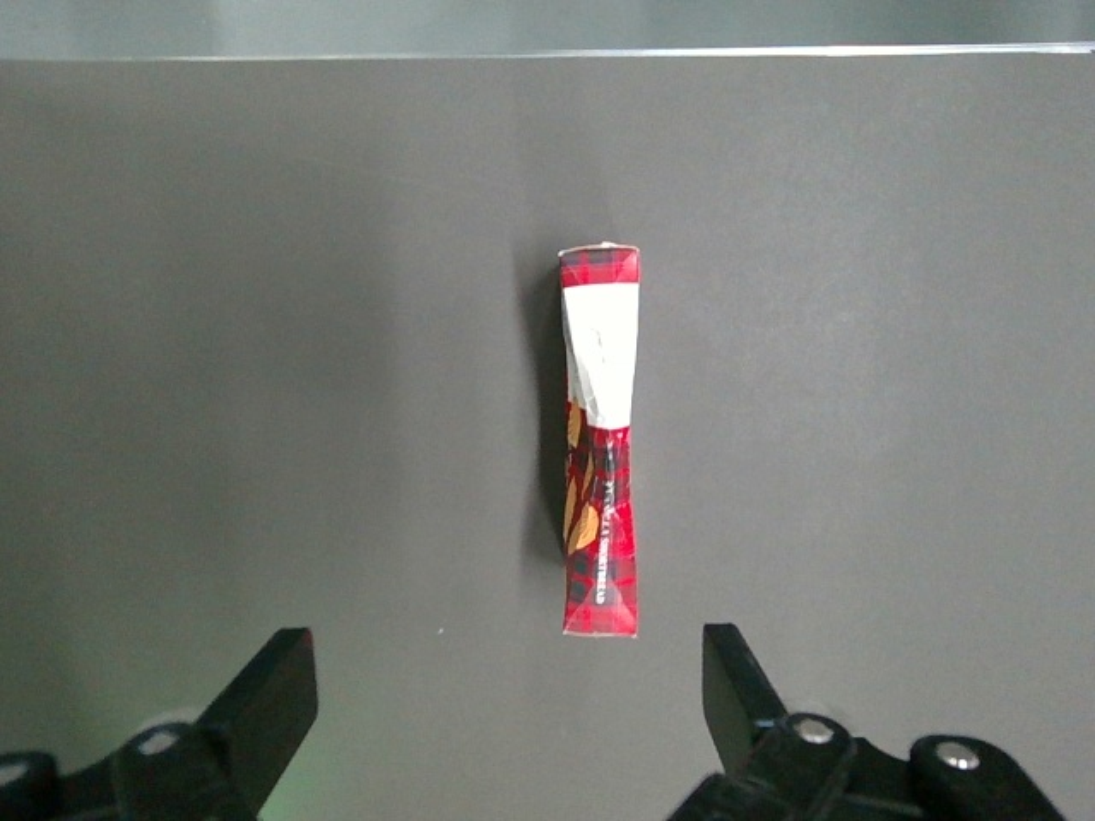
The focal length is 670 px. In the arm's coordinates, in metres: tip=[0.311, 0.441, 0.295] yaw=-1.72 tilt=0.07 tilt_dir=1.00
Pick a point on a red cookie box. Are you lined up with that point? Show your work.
Red cookie box: pixel (601, 448)
Where the gripper would land: (561, 437)
Error right in the picture ≈ 0.026 m
Error up in the picture ≈ 0.013 m
Picture right, in the arm's axes = (cos(yaw), sin(yaw)) = (cos(-1.72), sin(-1.72)) = (-0.149, -0.989)
Picture up, in the arm's axes = (-sin(yaw), cos(yaw)) = (0.989, -0.149)
Move = error right × picture right + error up × picture up = 0.026 × (-0.149, -0.989) + 0.013 × (0.989, -0.149) = (0.009, -0.028) m
Goal = tip + move = (0.311, 0.441) + (0.009, -0.028) = (0.320, 0.413) m
Distance to move = √(0.009² + (-0.028)²) = 0.029 m
Lined up (within 0.02 m)? 0.029 ≥ 0.02, so no
